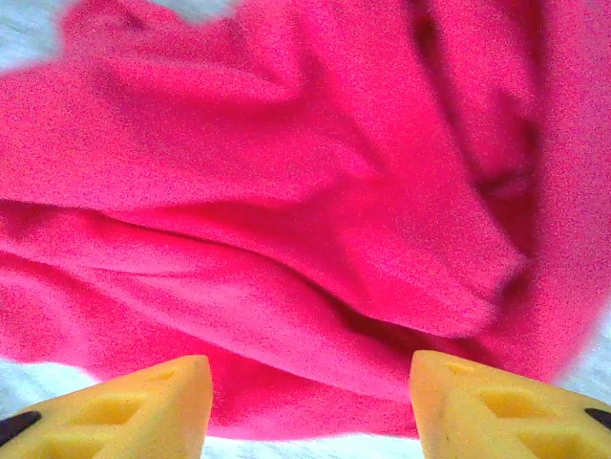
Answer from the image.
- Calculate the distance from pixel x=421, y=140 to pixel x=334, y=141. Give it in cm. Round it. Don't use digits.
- three centimetres
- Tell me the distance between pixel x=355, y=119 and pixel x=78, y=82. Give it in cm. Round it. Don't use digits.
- ten centimetres
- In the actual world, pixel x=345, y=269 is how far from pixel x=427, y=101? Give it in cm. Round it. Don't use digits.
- seven centimetres
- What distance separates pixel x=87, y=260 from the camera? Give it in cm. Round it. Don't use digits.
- thirteen centimetres
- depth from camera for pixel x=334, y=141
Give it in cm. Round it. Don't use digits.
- fourteen centimetres
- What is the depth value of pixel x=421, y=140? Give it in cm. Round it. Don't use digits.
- fourteen centimetres
